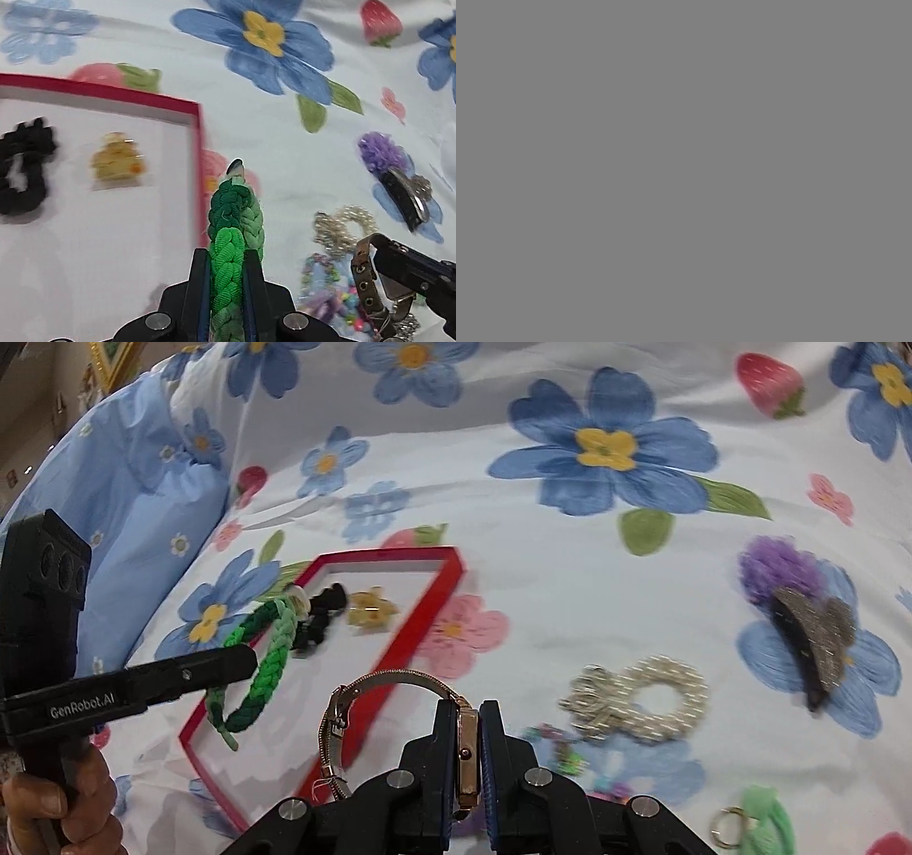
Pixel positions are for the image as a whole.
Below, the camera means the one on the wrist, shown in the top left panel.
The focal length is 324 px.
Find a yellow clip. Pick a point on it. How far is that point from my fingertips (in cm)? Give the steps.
Where the fingertips would meet: pixel (223, 261), depth ≈ 13.1 cm
Yellow clip: pixel (116, 161), depth ≈ 23.8 cm
Forward = object depth - fingertip depth = 23.8 - 13.1 = 10.7 cm
Right of the fingertips ≈ -8.2 cm
Down from the fingertips ≈ -4.7 cm
Distance = √(forward² + right² + down²) = √(10.7² + (-8.2)² + (-4.7)²) = 14.3 cm
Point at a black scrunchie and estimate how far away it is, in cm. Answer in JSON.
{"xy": [18, 168], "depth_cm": 20.9}
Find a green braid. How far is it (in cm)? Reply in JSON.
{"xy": [234, 247], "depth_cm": 11.0}
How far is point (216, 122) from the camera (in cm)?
32.8
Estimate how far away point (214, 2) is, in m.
0.43
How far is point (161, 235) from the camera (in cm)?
23.8
